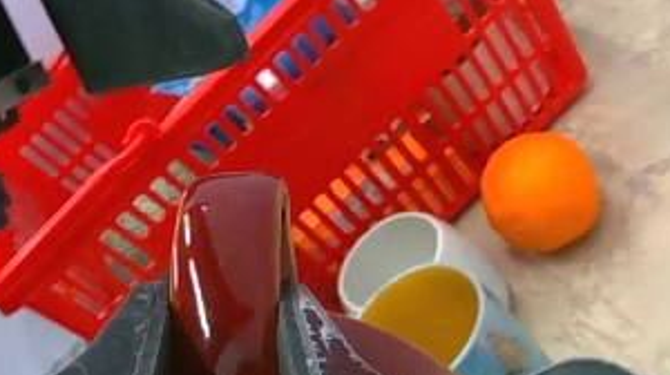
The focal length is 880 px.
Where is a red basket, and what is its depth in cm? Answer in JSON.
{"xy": [420, 47], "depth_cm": 58.8}
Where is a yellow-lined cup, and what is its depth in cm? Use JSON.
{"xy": [434, 309], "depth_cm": 49.4}
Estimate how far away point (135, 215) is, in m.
0.560
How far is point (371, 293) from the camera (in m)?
0.575
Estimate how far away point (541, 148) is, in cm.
55.3
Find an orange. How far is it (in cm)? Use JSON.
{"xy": [539, 177], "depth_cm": 54.4}
